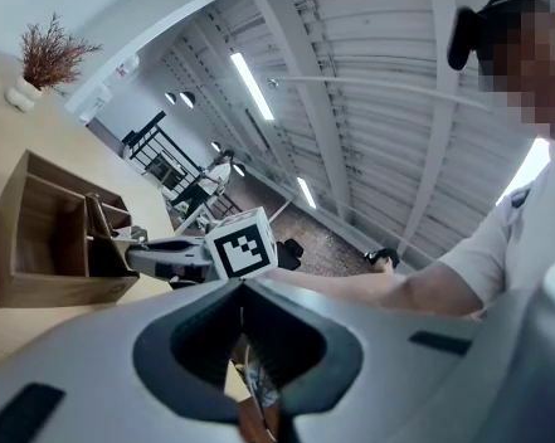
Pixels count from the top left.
### How far away does the point at 181,56 sit from the point where this was shot? In metres, please. No need to be exact. Number only.
2.9

### How far away does the point at 161,137 sit from the point where this was shot? In metres, please. No need to be exact. Number only.
2.9

### How far away does the point at 398,56 sit from the point where this was shot? In metres, please. No need to be exact. Number only.
1.2

### How far away does the point at 87,121 sit from the point where this was shot? In metres, please. No need to be exact. Number only.
1.2

### How far away does the point at 81,140 sit from the point where this was shot? In metres, please. No need to be exact. Number only.
0.4

